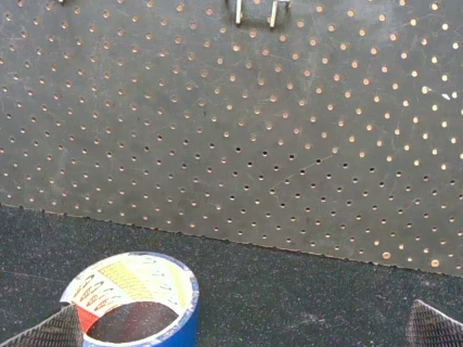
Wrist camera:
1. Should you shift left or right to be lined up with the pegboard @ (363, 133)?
Looks like right.
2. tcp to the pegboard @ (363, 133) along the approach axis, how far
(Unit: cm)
That'd be 24.0 cm.
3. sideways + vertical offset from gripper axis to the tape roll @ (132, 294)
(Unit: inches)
It's 3.7 in to the left and 5.2 in down in the gripper's frame.
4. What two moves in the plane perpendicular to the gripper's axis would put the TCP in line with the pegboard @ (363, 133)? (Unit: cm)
In gripper coordinates, pointing the fingers straight at the pegboard @ (363, 133) calls for a shift of 10.3 cm to the right and 2.7 cm down.
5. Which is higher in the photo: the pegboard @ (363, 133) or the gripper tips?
In the photo, the pegboard @ (363, 133) appears higher than the gripper tips.
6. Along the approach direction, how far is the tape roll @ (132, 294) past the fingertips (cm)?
14.2 cm in the pointing direction.
